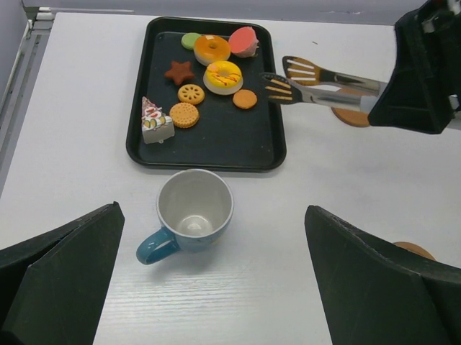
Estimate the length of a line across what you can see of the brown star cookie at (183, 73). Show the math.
Physical span ≈ 4.9 cm
Endpoints: (165, 73), (193, 73)
Apparent span = 193 - 165 = 28 px
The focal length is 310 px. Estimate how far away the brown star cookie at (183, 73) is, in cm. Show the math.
Depth = focal length * physical span / apparent span = 310 * 4.9 / 28 = 54.2 cm
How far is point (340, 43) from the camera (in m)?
0.655
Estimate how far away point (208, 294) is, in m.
0.385
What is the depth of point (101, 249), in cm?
12.2
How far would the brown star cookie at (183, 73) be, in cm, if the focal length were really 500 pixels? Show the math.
Depth = focal length * physical span / apparent span = 500 * 4.9 / 28 = 87.5 cm
